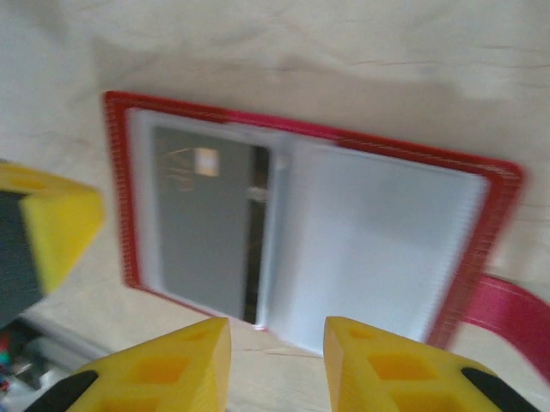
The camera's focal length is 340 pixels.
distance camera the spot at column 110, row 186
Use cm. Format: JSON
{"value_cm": 17.2}
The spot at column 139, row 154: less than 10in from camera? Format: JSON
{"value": true}
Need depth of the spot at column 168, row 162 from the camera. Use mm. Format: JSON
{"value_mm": 144}
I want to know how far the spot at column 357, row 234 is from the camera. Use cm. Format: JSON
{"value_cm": 12.6}
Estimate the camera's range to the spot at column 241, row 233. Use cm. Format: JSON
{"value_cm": 14.2}
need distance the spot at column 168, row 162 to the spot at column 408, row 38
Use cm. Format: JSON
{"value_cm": 10.0}
